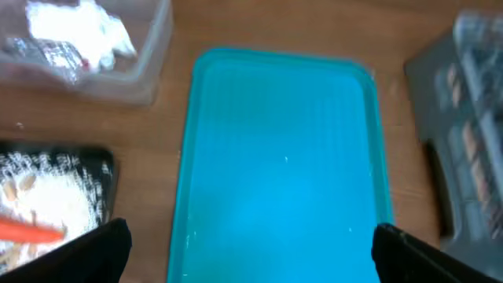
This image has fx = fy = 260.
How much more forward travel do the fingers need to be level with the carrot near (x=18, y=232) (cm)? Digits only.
14.4

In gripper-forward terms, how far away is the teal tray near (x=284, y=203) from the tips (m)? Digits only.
0.215

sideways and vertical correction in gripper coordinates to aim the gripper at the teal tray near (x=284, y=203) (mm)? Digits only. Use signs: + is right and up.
45, -164

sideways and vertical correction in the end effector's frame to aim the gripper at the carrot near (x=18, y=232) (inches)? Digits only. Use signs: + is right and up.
-10.6, -5.9

